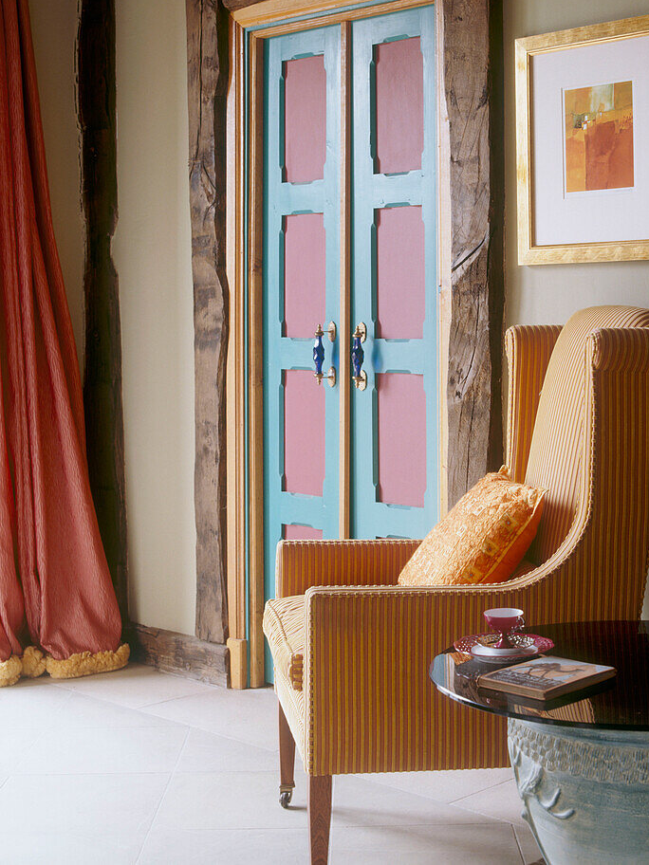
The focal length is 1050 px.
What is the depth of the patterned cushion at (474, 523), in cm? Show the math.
Endpoints: (504, 466), (418, 586)
Physical size: about 29.1 cm
Apparent size = sqrt((504 - 418)^2 + (586 - 466)^2) = 148 px
Depth = focal length * physical size / apparent size = 1050 * 29.1 / 148 = 206.5 cm
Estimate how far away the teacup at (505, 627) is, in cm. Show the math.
Endpoints: (503, 607), (503, 649)
Physical size: about 6.6 cm
Apparent size = 649 - 607 = 42 px
Depth = focal length * physical size / apparent size = 1050 * 6.6 / 42 = 165.0 cm
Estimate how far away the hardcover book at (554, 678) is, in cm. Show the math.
Endpoints: (477, 684), (616, 670)
Physical size: about 20.3 cm
Apparent size = sqrt((616 - 477)^2 + (684 - 670)^2) = 140 px
Depth = focal length * physical size / apparent size = 1050 * 20.3 / 140 = 152.2 cm
